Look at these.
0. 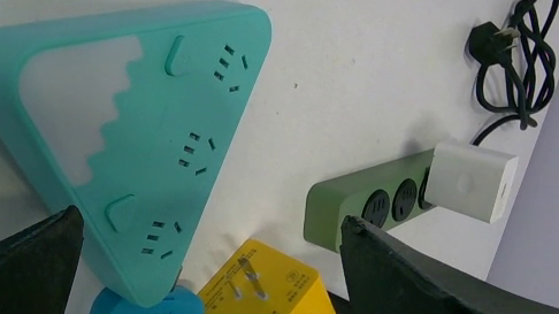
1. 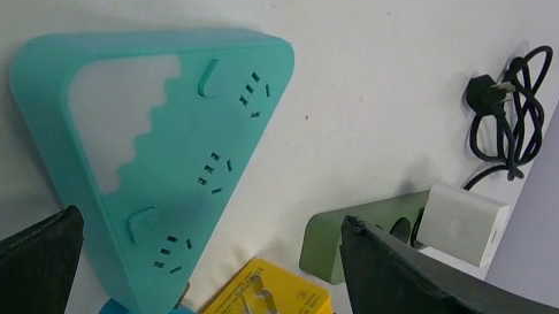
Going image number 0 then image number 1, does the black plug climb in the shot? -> no
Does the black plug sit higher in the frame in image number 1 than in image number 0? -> no
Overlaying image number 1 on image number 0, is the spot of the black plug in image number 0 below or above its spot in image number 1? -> above
